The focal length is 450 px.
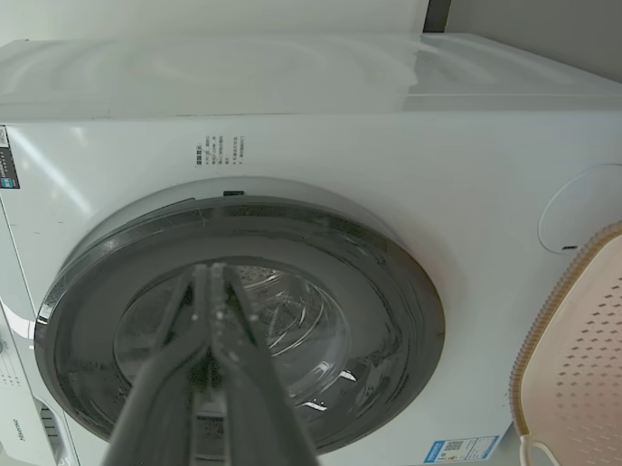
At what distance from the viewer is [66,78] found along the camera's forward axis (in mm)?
515

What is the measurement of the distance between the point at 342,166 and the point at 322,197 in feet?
0.13

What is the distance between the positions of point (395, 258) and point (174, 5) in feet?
2.50

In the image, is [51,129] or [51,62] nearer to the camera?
[51,129]

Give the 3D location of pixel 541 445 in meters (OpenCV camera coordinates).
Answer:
(0.262, 0.247, 0.573)

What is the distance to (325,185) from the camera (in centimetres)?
48.5

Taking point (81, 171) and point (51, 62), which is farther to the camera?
point (51, 62)

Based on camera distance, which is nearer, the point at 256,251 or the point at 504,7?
the point at 256,251

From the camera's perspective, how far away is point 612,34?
2.155 feet

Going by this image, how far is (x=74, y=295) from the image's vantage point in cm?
42.5

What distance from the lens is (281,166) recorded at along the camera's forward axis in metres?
0.46

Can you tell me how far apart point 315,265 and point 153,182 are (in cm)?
19.1

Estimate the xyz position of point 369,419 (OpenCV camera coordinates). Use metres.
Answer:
(0.081, 0.266, 0.661)

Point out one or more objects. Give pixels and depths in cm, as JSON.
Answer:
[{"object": "basket", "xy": [575, 358], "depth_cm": 59.3}]

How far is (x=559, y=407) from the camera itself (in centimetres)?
60.1

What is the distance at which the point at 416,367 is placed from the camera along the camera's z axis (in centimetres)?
60.5

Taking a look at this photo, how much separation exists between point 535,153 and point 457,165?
0.264 feet

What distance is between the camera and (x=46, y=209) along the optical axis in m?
0.42
